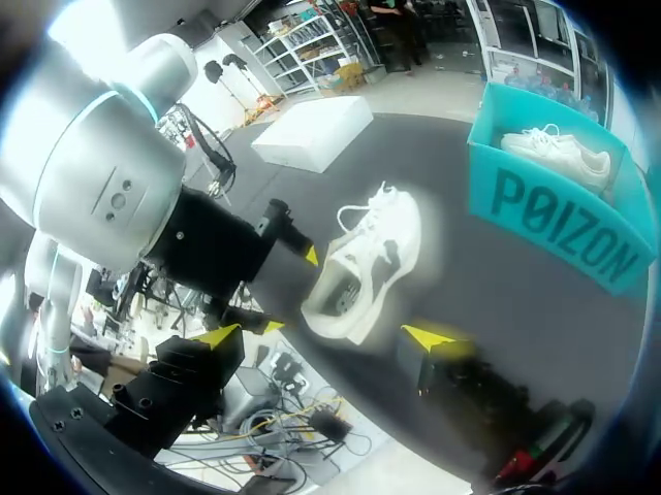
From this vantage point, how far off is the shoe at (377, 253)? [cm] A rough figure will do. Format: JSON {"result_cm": 31}
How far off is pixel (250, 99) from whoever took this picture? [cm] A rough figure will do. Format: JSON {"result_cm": 376}
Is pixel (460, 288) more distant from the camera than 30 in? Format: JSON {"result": false}
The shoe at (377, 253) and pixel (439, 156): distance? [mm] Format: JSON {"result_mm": 329}
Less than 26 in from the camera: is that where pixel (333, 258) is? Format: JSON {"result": true}
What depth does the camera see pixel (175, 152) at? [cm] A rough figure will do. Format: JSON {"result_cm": 10}
